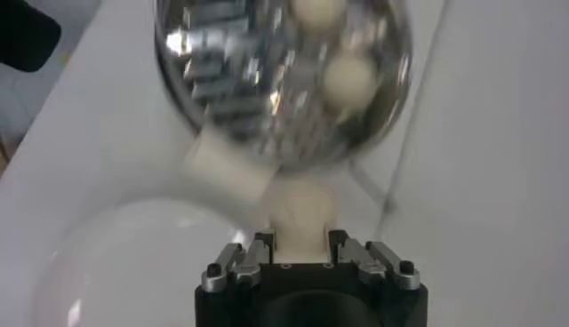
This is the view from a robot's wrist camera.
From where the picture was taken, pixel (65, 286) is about 38.8 cm away.
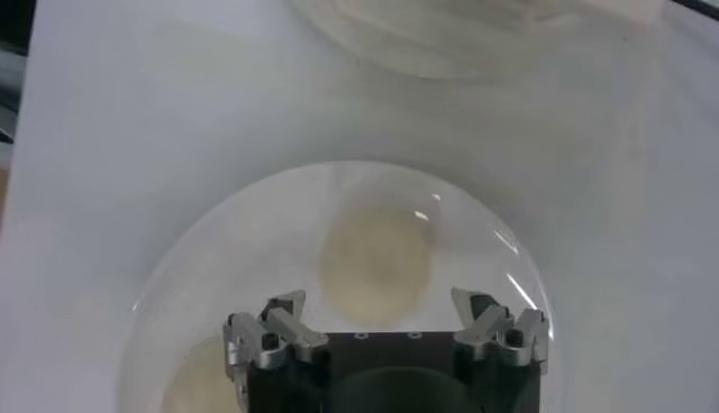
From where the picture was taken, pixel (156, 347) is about 25.1 cm away.
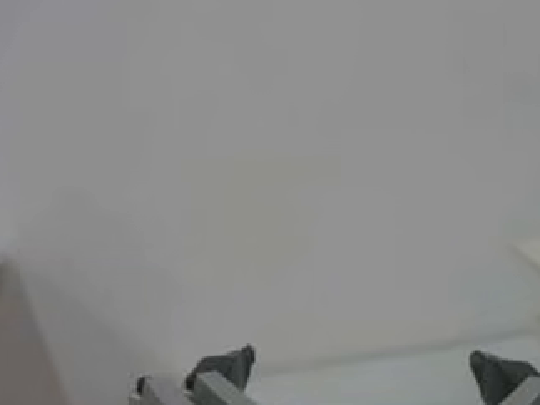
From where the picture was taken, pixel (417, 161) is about 64.5 cm away.
